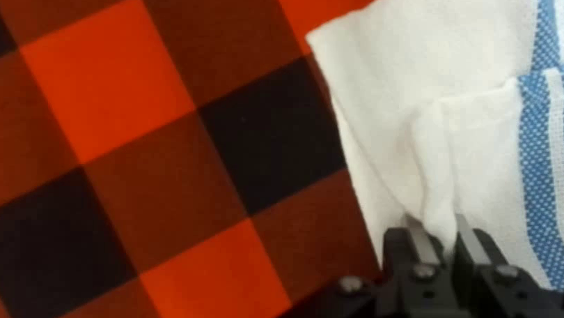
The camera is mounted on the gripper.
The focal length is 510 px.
- Distance (the spot at pixel (256, 277), the towel at (476, 31)): 10 cm
- Distance (the spot at pixel (65, 120), the spot at pixel (212, 251)): 6 cm
- Distance (the spot at pixel (358, 162), the spot at pixel (167, 19)): 8 cm
- Distance (the spot at pixel (386, 102), the spot at pixel (99, 187)): 10 cm
- depth to the spot at pixel (99, 187): 17 cm
- the spot at pixel (358, 162) distance from lens: 16 cm
- the spot at pixel (256, 277) range from camera: 17 cm
- the spot at pixel (212, 251) vs the towel at (476, 31) nearer: the towel at (476, 31)
